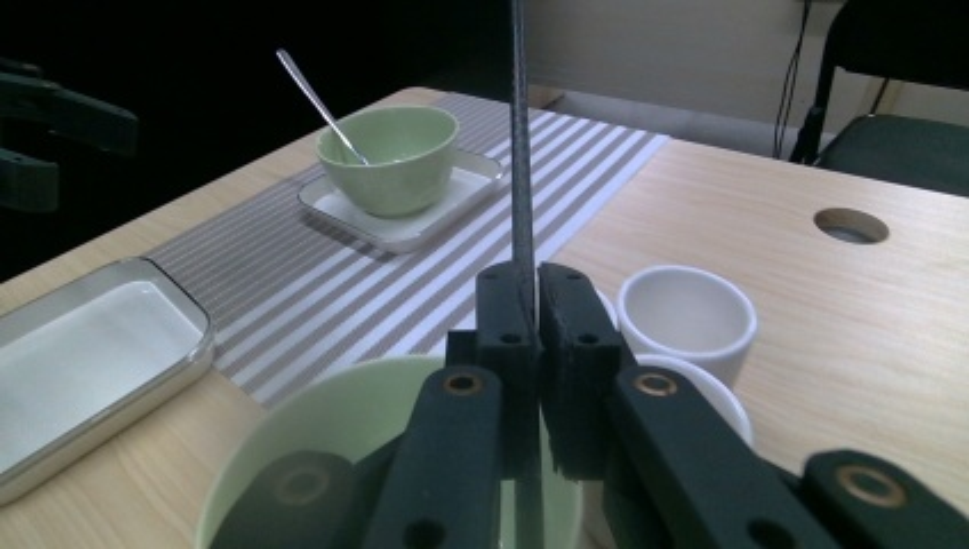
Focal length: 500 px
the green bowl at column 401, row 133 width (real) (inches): 4.1
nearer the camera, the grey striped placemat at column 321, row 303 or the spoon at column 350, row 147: grey striped placemat
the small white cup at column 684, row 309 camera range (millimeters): 264
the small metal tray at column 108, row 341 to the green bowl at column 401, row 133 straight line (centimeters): 28.6
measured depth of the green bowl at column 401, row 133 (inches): 18.5
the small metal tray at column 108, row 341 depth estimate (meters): 0.341
